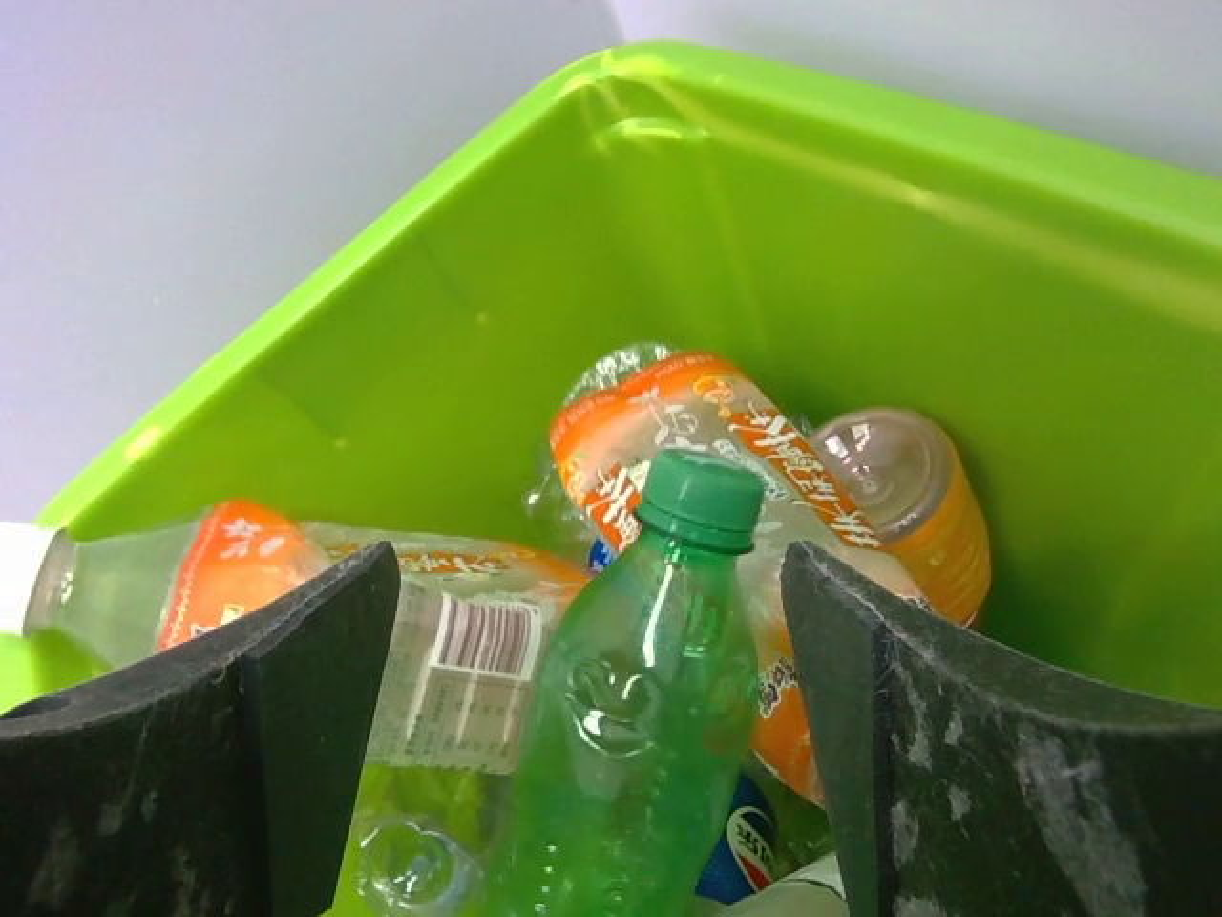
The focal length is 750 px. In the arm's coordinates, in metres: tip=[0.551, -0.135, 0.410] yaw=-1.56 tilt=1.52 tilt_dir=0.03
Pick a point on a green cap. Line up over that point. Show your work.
Green cap: pixel (701, 501)
Going straight down, the gripper lands at: (656, 641)
Gap right in the picture ≈ 0.017 m
Gap up in the picture ≈ 0.027 m
Picture right, in the arm's axes = (cos(yaw), sin(yaw)) = (cos(-1.56), sin(-1.56)) = (0.011, -1.000)
Picture up, in the arm's axes = (-sin(yaw), cos(yaw)) = (1.000, 0.011)
Move = gap right * picture right + gap up * picture up = 0.017 * (0.011, -1.000) + 0.027 * (1.000, 0.011) = (0.027, -0.017) m
New position = tip + move = (0.551, -0.135) + (0.027, -0.017) = (0.578, -0.152) m
Length of the move = sqrt(0.027^2 + (-0.017)^2) = 0.032 m
Lined up before the move (within 0.02 m)? 0.032 >= 0.02, so no
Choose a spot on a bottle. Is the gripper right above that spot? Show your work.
Bottle: pixel (642, 705)
Going straight down, the gripper lands at: (656, 641)
Gap right in the picture ≈ -0.007 m
Gap up in the picture ≈ -0.012 m
Picture right, in the arm's axes = (cos(yaw), sin(yaw)) = (cos(-1.56), sin(-1.56)) = (0.011, -1.000)
Picture up, in the arm's axes = (-sin(yaw), cos(yaw)) = (1.000, 0.011)
Move = gap right * picture right + gap up * picture up = -0.007 * (0.011, -1.000) + (-0.012) * (1.000, 0.011) = (-0.012, 0.007) m
New position = tip + move = (0.551, -0.135) + (-0.012, 0.007) = (0.539, -0.128) m
Length of the move = sqrt((-0.012)^2 + 0.007^2) = 0.014 m
Lined up (within 0.02 m)? 0.014 < 0.02, so yes
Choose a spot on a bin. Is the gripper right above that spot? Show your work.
Bin: pixel (867, 243)
Going straight down, the gripper lands at: (656, 641)
Gap right in the picture ≈ 0.074 m
Gap up in the picture ≈ 0.122 m
Picture right, in the arm's axes = (cos(yaw), sin(yaw)) = (cos(-1.56), sin(-1.56)) = (0.011, -1.000)
Picture up, in the arm's axes = (-sin(yaw), cos(yaw)) = (1.000, 0.011)
Move = gap right * picture right + gap up * picture up = 0.074 * (0.011, -1.000) + 0.122 * (1.000, 0.011) = (0.123, -0.073) m
New position = tip + move = (0.551, -0.135) + (0.123, -0.073) = (0.674, -0.208) m
Length of the move = sqrt(0.123^2 + (-0.073)^2) = 0.143 m
Lined up (within 0.02 m)? 0.143 >= 0.02, so no
